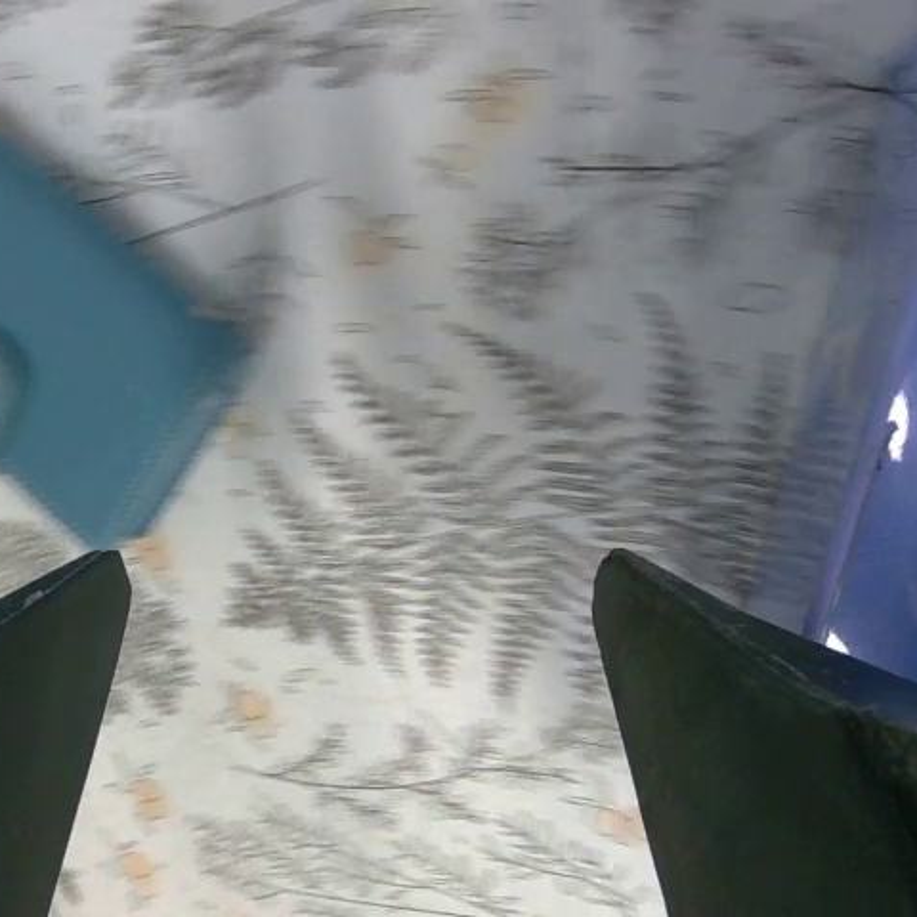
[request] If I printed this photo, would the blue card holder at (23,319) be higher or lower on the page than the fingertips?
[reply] Higher
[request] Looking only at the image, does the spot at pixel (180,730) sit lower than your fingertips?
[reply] Yes
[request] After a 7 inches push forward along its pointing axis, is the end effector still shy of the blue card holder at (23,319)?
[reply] No
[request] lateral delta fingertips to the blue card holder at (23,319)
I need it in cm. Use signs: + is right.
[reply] -8.3
